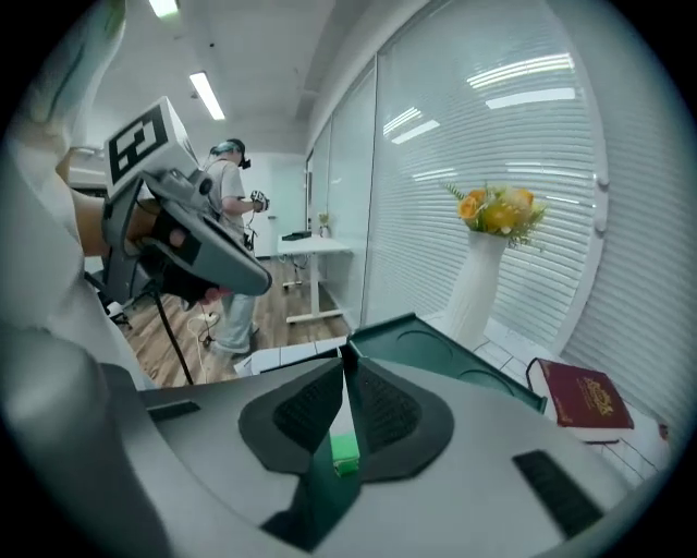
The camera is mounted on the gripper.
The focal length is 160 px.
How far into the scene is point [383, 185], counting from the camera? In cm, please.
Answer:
92.4 centimetres
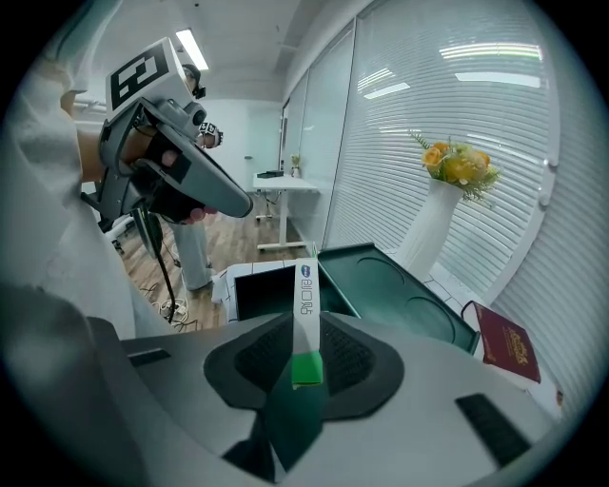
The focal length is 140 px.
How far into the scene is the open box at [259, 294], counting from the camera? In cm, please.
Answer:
21.1 centimetres
